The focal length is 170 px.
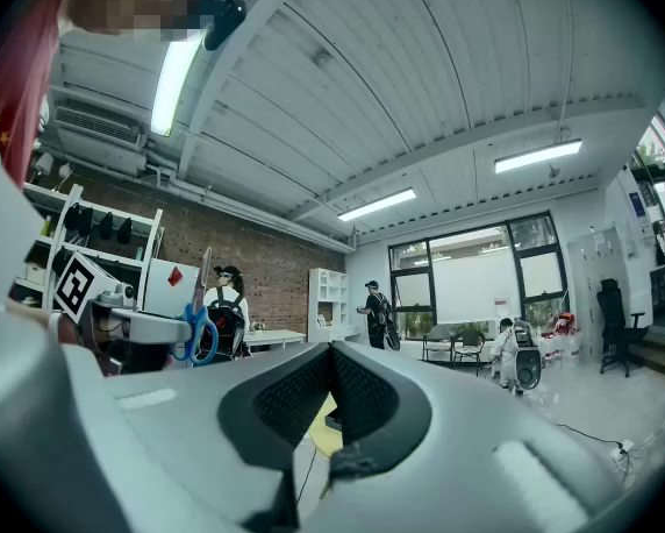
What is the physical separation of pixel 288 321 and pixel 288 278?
31.10 inches

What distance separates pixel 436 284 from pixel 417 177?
221.3 centimetres

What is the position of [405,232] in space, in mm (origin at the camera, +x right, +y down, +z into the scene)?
(1561, -725, 3563)

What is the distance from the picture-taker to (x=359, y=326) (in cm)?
366.2

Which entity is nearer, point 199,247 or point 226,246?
point 199,247

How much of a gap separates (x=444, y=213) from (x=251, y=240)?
3.60m

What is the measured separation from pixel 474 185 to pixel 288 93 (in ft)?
9.28

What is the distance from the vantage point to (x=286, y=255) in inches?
127.70

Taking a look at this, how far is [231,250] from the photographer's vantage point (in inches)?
97.33

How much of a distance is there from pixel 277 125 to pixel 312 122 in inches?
14.01

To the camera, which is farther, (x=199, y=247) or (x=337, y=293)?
(x=337, y=293)

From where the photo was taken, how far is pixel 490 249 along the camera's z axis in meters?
2.67

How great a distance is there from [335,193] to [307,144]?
864 millimetres

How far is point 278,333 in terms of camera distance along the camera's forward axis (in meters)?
2.61

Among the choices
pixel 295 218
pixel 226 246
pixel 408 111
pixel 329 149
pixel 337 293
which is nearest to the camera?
pixel 408 111

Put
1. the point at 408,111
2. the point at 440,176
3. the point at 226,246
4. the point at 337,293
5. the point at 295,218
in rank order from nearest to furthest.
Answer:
the point at 408,111
the point at 440,176
the point at 226,246
the point at 295,218
the point at 337,293

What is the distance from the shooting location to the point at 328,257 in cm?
411.5

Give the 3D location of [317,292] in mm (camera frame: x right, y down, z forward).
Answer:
(-273, 496, 3297)

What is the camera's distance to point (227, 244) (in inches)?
95.48

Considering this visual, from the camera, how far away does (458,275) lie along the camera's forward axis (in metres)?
3.05

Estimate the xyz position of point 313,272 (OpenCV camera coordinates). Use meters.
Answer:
(-0.379, 0.128, 3.454)

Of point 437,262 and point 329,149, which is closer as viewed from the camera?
point 329,149

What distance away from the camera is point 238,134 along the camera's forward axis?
146.3 cm
